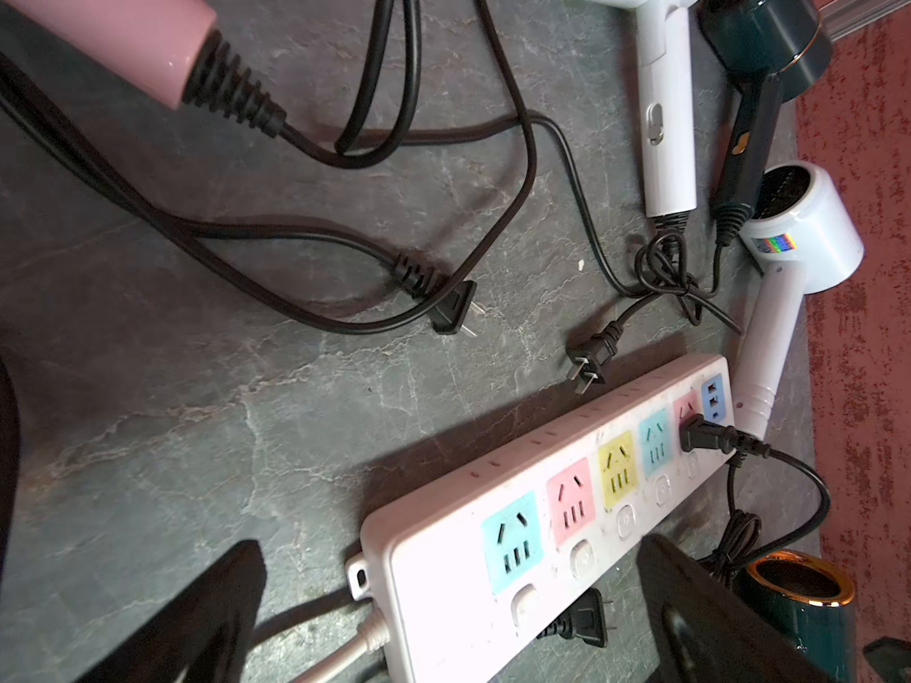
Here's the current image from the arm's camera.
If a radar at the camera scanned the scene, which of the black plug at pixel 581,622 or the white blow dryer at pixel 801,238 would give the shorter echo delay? the black plug
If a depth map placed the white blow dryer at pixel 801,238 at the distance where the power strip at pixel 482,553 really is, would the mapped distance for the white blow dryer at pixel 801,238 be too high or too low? too low
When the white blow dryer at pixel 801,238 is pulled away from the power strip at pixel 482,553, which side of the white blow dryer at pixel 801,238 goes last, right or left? left
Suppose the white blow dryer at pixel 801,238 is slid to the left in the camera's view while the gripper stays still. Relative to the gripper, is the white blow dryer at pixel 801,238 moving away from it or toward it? toward it
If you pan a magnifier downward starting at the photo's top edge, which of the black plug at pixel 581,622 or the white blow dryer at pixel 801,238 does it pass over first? the white blow dryer
